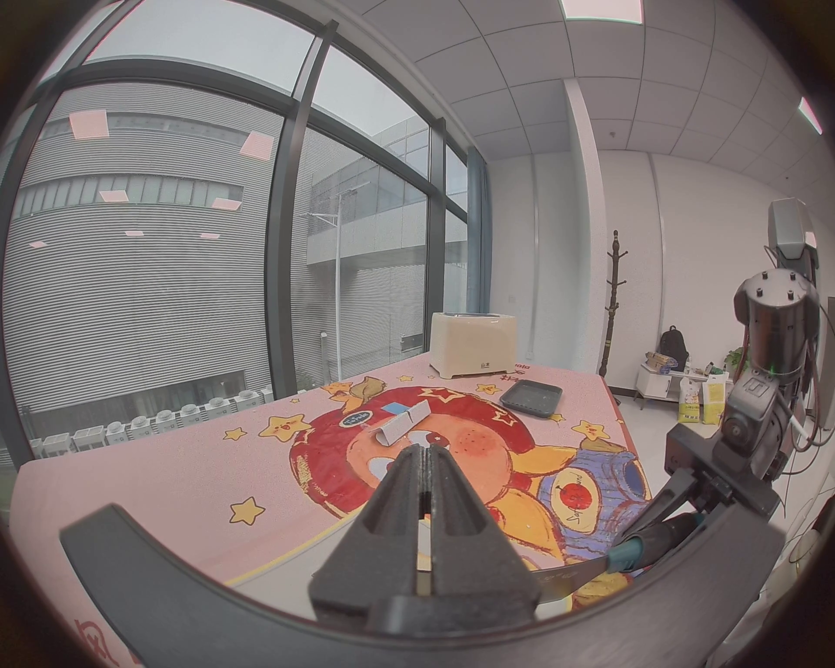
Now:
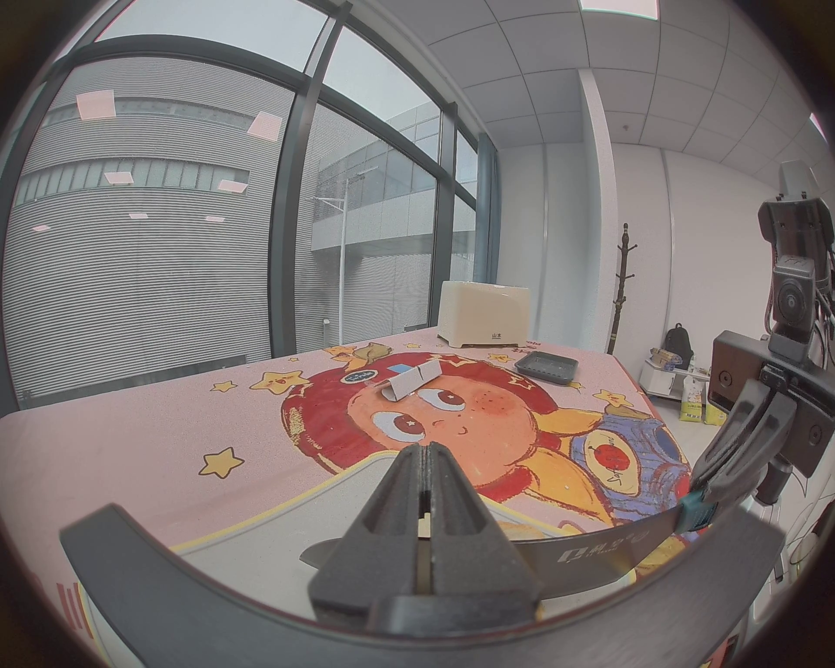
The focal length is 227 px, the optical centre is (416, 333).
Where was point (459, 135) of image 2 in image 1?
[448, 149]
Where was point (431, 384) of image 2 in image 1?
[420, 425]
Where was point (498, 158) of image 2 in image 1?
[487, 170]
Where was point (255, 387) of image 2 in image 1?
[263, 434]
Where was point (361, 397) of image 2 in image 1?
[358, 442]
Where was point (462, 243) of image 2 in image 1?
[455, 253]
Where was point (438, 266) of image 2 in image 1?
[432, 278]
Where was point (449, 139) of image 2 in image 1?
[438, 154]
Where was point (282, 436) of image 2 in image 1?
[293, 484]
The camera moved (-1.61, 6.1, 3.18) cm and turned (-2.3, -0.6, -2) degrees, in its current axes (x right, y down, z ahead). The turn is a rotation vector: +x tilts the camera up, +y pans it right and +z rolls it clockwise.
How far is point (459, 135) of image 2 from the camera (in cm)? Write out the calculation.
Same point in image 1: (448, 149)
Lens distortion: too large to triangulate
Depth by eye: about 200.0 cm
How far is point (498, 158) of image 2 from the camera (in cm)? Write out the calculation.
Same point in image 1: (487, 170)
Lens distortion: too large to triangulate
Depth by eye: about 237.5 cm
